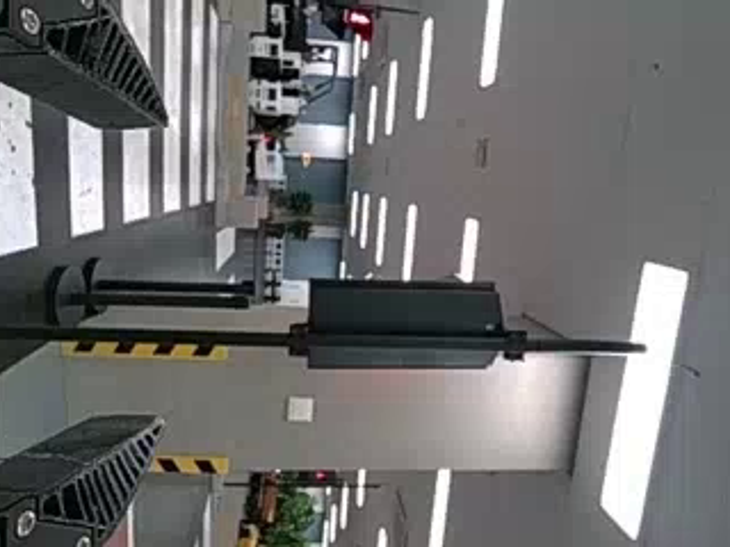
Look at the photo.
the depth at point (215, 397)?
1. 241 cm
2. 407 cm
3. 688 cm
1.

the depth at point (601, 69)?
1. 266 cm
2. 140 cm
1.

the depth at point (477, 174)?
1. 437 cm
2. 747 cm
1.

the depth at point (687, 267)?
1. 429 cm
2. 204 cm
2.

